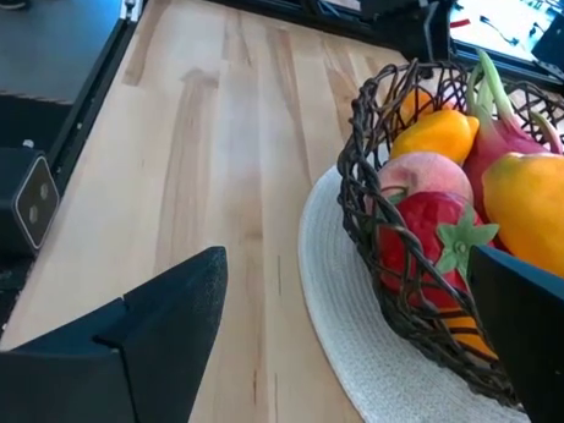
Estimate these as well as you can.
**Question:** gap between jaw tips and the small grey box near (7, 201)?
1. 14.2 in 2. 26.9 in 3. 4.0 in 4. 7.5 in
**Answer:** 4.

